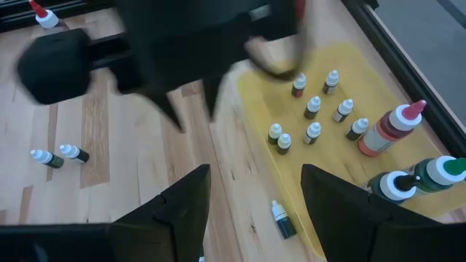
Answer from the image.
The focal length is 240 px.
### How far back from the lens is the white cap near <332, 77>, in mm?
About 363 millimeters.

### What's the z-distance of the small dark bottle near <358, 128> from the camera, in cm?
About 33.0 centimeters.

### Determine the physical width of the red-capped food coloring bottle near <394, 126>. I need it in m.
About 0.034 meters.

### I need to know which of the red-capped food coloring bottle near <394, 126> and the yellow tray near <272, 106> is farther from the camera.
The yellow tray.

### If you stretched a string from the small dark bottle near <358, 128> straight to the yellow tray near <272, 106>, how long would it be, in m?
About 0.130 meters.

